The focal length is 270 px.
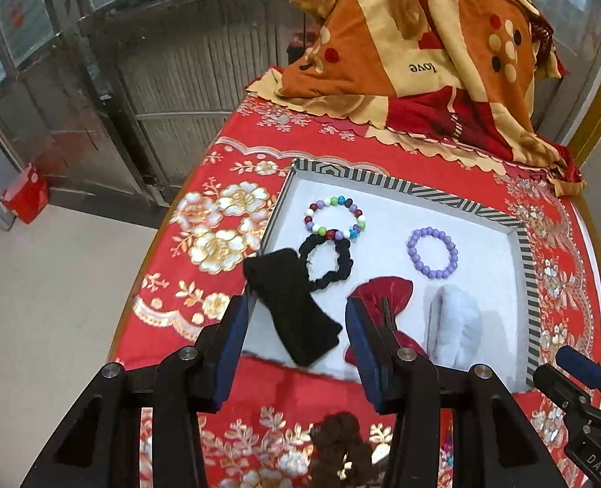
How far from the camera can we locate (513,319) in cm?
24.5

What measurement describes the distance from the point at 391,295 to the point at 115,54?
108.8 centimetres

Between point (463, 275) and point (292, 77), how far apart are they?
1.447ft

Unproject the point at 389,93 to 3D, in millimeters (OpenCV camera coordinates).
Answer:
(166, -275, 416)

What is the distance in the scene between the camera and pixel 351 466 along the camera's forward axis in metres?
0.165

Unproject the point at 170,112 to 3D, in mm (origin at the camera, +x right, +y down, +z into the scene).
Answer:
(-480, -489, 821)

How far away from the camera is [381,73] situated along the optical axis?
1.332 ft

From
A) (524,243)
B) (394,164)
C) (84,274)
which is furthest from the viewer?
(84,274)

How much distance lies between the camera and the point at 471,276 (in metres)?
0.274

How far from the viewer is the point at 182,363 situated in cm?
6.9

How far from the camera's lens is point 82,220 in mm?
1308

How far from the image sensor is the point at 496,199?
13.52 inches

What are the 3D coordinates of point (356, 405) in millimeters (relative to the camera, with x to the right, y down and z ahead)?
(53, 151, 213)

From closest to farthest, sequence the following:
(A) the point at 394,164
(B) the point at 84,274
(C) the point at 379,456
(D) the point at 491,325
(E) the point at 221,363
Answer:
(E) the point at 221,363
(C) the point at 379,456
(D) the point at 491,325
(A) the point at 394,164
(B) the point at 84,274

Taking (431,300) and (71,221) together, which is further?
(71,221)

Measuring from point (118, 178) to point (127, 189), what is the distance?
0.092m

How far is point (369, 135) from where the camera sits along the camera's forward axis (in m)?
0.395

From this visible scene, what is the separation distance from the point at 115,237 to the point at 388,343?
158.6 cm

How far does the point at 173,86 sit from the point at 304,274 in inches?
33.70

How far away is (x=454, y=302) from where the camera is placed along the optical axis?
220 millimetres

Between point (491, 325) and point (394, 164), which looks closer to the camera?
point (491, 325)

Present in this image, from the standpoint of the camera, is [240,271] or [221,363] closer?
[221,363]

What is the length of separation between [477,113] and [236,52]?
63.6 cm
